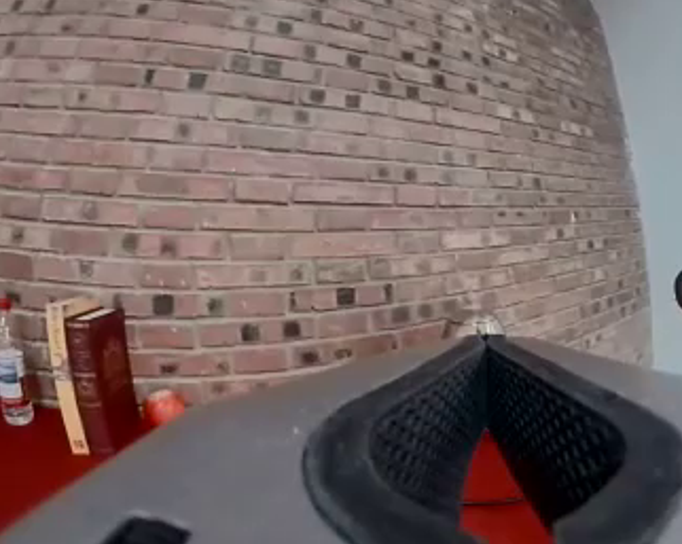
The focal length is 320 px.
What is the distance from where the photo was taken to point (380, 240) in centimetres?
76.2

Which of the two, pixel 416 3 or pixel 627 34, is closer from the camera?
pixel 416 3

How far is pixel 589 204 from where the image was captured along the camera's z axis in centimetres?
90.9

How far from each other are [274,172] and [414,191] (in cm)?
33.1

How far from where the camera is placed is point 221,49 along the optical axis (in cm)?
66.3

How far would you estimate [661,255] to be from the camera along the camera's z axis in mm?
932

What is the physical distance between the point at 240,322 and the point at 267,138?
0.39 meters

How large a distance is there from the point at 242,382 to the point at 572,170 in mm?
1165

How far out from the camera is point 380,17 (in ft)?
2.38

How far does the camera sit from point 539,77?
2.754ft

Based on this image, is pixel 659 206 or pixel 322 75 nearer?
pixel 322 75

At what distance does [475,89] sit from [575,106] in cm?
50.8

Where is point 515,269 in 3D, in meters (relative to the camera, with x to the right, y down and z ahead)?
(0.491, 0.013, 0.842)

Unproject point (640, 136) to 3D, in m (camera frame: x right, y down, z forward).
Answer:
(1.295, -0.555, 0.904)

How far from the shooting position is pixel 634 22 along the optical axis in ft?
2.45

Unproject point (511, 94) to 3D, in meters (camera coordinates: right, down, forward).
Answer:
(0.518, -0.569, 0.818)

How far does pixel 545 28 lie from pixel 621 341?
4.464ft

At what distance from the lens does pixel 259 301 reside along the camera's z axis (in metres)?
0.72

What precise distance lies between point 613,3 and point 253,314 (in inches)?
79.57

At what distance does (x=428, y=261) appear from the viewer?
2.585 feet

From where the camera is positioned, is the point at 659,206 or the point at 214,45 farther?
the point at 659,206
